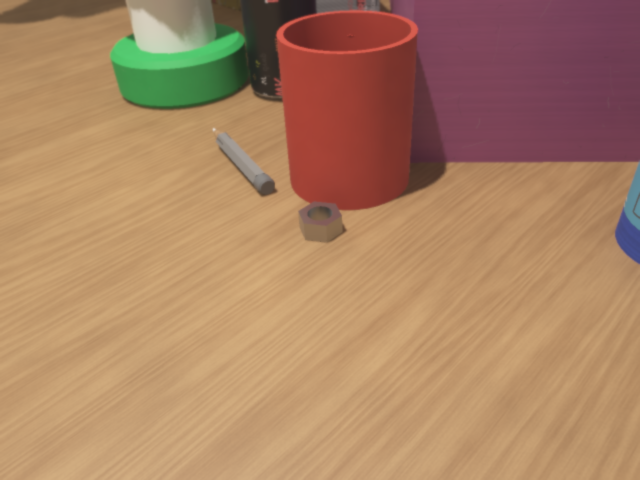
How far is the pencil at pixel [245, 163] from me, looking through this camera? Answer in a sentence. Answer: It's about 0.310 m away.
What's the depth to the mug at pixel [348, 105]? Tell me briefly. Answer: About 0.249 m.
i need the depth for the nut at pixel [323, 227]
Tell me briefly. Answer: Approximately 0.258 m.
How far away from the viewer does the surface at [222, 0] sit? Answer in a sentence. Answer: I'd estimate 0.622 m.
